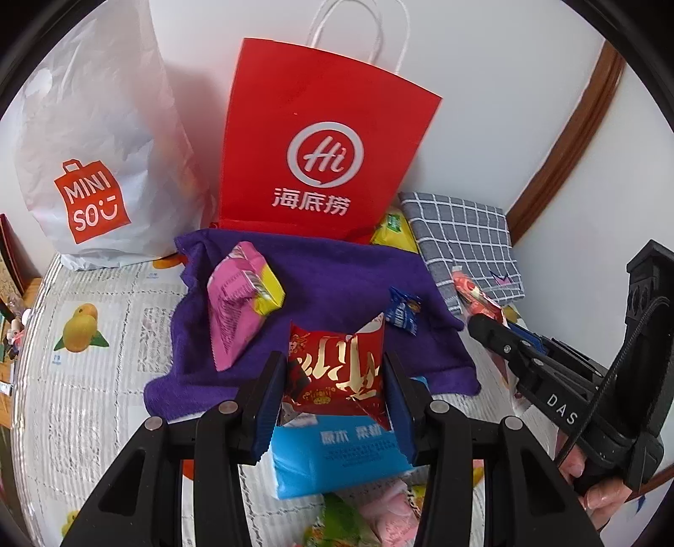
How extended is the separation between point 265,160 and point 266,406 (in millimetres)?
253

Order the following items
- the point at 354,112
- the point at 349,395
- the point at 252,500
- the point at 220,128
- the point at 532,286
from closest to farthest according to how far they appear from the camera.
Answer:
the point at 349,395 < the point at 252,500 < the point at 354,112 < the point at 220,128 < the point at 532,286

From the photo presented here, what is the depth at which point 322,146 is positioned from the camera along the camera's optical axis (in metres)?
0.246

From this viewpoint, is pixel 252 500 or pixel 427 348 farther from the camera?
pixel 427 348

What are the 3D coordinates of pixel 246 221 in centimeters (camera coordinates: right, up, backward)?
(-10.9, 9.0, -31.0)

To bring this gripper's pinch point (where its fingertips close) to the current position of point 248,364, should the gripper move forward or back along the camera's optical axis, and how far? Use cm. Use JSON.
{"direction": "forward", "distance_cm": 11.3}

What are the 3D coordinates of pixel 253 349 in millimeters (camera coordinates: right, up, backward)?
(-81, -59, -256)

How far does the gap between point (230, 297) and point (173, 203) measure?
0.459ft

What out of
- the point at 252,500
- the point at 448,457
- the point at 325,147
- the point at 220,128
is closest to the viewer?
the point at 448,457

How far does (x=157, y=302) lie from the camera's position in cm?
24.8

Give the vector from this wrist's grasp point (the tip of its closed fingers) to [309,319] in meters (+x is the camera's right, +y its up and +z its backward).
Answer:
(-0.026, 0.003, -0.171)

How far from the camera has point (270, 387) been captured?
8.3cm

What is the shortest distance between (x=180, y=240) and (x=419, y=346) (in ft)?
1.081

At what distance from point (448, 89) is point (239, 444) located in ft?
1.597

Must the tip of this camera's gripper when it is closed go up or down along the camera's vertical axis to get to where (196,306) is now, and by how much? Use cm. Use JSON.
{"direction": "up", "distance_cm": 2.1}

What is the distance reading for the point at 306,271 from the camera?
1.135 ft

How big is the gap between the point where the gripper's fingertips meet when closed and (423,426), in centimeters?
7.1

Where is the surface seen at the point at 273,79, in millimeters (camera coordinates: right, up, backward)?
(-55, 198, -175)

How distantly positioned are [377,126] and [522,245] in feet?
1.928

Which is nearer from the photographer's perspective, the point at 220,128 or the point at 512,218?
the point at 220,128

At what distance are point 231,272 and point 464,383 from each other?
0.301 m

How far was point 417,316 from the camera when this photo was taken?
349 millimetres

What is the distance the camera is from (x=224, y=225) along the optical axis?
11.97 inches

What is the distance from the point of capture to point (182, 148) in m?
0.226

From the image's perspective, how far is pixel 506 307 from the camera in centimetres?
47.7

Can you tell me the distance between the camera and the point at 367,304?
0.342m

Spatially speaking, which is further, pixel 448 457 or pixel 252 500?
pixel 252 500
